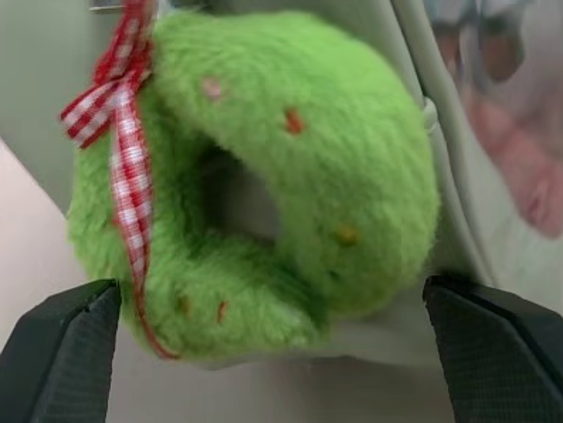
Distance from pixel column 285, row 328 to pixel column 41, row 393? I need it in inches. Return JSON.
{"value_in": 1.5}
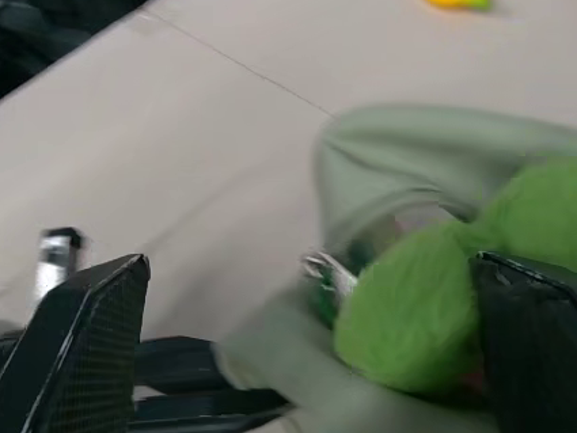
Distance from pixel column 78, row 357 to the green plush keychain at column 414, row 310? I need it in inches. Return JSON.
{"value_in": 2.4}
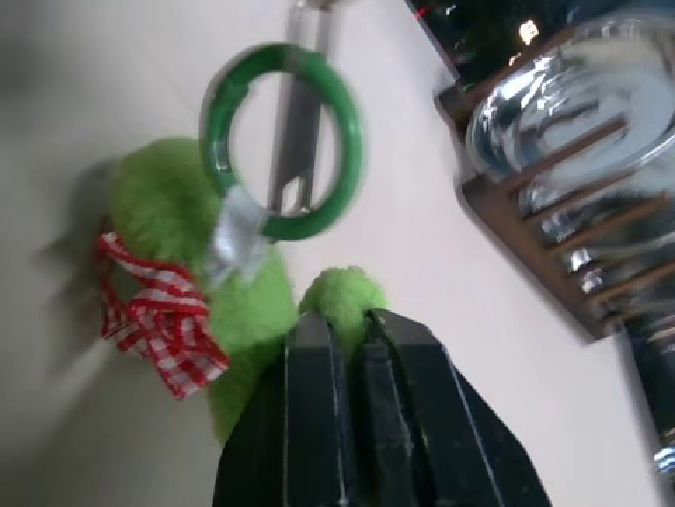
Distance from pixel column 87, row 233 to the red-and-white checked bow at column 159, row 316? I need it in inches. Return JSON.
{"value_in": 1.5}
